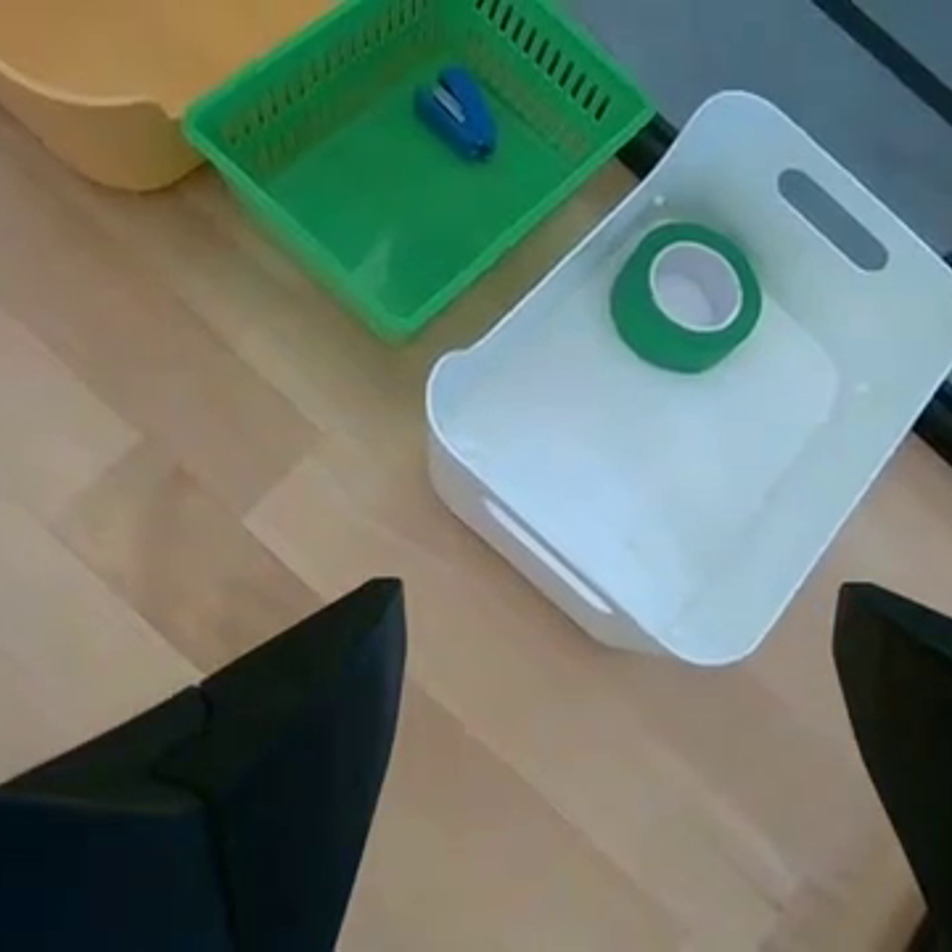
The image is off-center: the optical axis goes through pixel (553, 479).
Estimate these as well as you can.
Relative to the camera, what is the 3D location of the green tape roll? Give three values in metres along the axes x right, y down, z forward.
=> (0.060, -0.080, 0.373)
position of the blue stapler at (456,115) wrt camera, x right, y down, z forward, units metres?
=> (-0.040, -0.154, 0.368)
